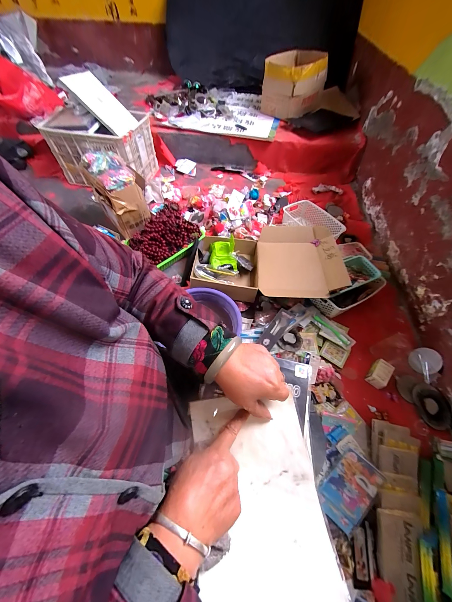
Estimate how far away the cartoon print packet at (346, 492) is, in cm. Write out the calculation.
Endpoints: (370, 463), (329, 518)
Real size: about 18.0 cm
Apparent size = sqrt((370 - 329)^2 + (518 - 463)^2) = 69 px
Focal length: about 230 px
Distance = focal length * real size / apparent size = 230 * 18.0 / 69 = 60.0 cm
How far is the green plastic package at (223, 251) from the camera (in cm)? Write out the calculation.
Endpoints: (231, 234), (231, 271)
Real size: about 16.5 cm
Apparent size = 271 - 234 = 37 px
Distance = focal length * real size / apparent size = 230 * 16.5 / 37 = 102.6 cm
